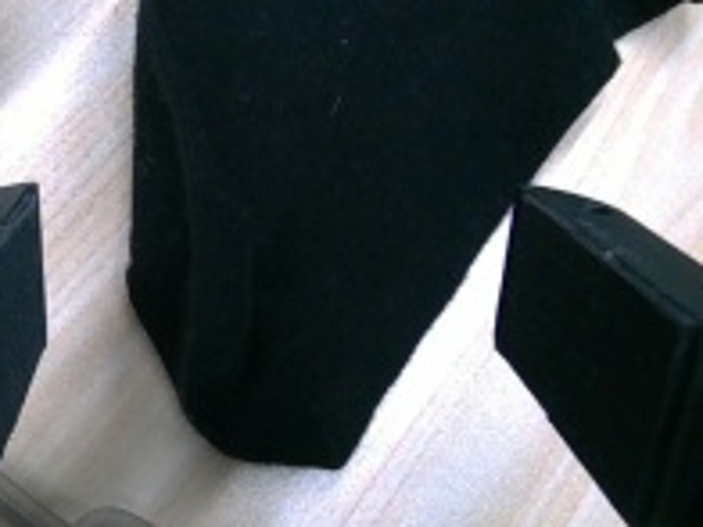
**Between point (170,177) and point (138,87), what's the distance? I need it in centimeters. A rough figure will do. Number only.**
2

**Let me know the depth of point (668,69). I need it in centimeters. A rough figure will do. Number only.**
19

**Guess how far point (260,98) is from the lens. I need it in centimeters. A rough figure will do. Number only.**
14

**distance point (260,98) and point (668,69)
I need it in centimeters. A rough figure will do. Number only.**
10

